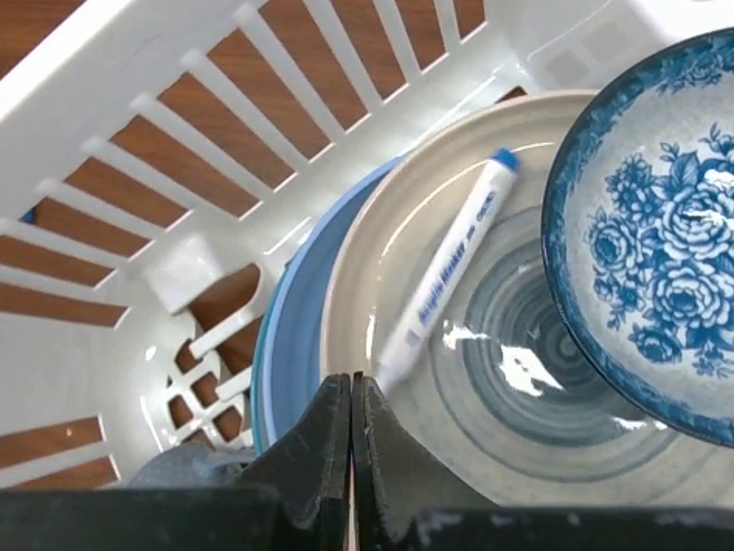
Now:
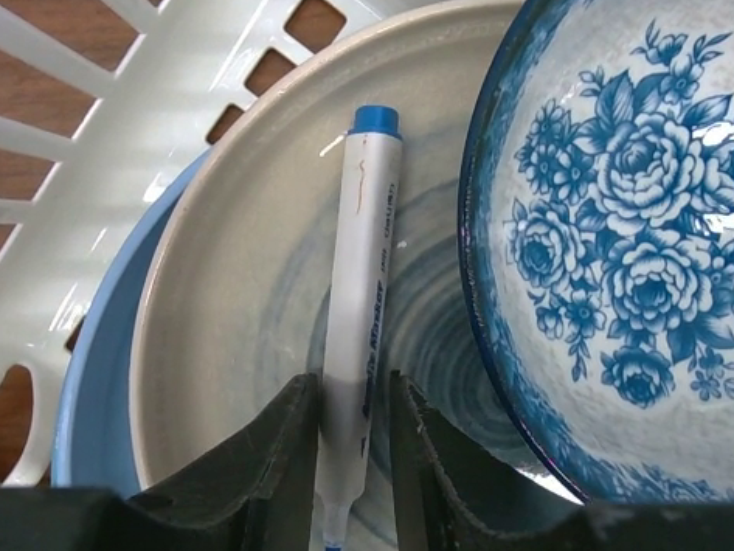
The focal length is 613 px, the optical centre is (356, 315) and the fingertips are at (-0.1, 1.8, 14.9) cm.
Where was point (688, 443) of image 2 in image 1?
[675, 387]
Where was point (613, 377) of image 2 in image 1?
[637, 339]
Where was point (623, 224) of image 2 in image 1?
[674, 251]
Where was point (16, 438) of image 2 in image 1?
[239, 305]
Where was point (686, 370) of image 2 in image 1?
[693, 354]
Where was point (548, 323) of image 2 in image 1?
[602, 290]
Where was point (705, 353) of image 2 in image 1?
[711, 349]
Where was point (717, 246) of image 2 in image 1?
out of view
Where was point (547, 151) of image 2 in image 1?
[630, 186]
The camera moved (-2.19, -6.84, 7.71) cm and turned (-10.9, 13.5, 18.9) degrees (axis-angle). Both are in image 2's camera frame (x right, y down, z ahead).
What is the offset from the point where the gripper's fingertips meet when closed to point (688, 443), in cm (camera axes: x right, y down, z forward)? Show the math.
Match in image 1: (675, 387)
Lens distortion: small
Corrected for the turn = (675, 387) rotated by (10.9, -13.5, -18.9) degrees = (500, 194)
Shift in y = 194 − 443 = -249 px
Pixels from centre = 194 − 315 = -121 px
Depth = (focal length × move down − pixels from centre × move ahead) ÷ shift = (613 × (-6.84) − (-121) × 7.71) ÷ (-249) = (-4192.92 − (-932.91)) ÷ (-249) = -3260.01 ÷ (-249) = 13.1 cm
Right of the camera = (x − centre x) × depth ÷ focal length = (688 − 356) × 13.1 ÷ 613 = 7.1 cm
Down from the camera = (y − centre y) × depth ÷ focal length = (443 − 315) × 13.1 ÷ 613 = 2.7 cm
Offset = (right, down, depth) − fingertips = (7.1, 2.7, 13.1) − (-0.1, 1.8, 14.9) = (7.2, 0.9, -1.8) cm
Is that point where the fingertips would close? no
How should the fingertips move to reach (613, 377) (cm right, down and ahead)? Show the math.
Match in image 1: (637, 339)
Lens distortion: small
Corrected for the turn = (637, 339) rotated by (10.9, -13.5, -18.9) degrees = (457, 160)
Shift in y = 160 − 377 = -217 px
Pixels from centre = 160 − 315 = -155 px
Depth = (focal length × move down − pixels from centre × move ahead) ÷ shift = (613 × (-6.84) − (-155) × 7.71) ÷ (-217) = (-4192.92 − (-1195.05)) ÷ (-217) = -2997.87 ÷ (-217) = 13.8 cm
Right of the camera = (x − centre x) × depth ÷ focal length = (613 − 356) × 13.8 ÷ 613 = 5.8 cm
Down from the camera = (y − centre y) × depth ÷ focal length = (377 − 315) × 13.8 ÷ 613 = 1.4 cm
Offset = (right, down, depth) − fingertips = (5.8, 1.4, 13.8) − (-0.1, 1.8, 14.9) = (5.9, -0.4, -1.1) cm
Is that point where the fingertips would close? no
